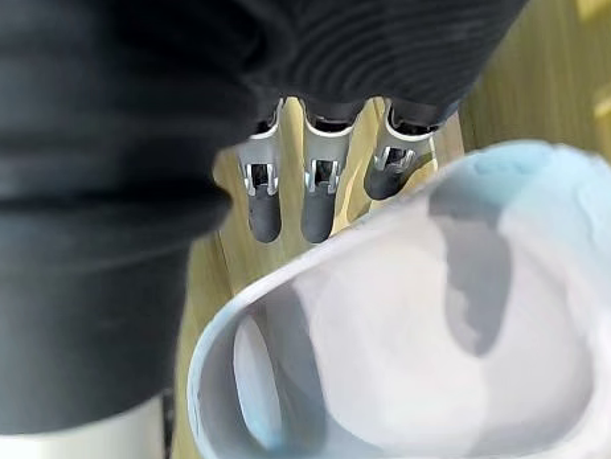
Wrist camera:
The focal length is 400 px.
Query: Which of the spot at (x=512, y=3) or the spot at (x=143, y=121) is the shorter distance from the camera?
Result: The spot at (x=143, y=121)
Query: In this picture, how far from the camera is the spot at (x=470, y=311)?
Result: About 13.4 cm
Query: What is the distance between the camera and the spot at (x=540, y=357)?
Result: About 12.2 cm
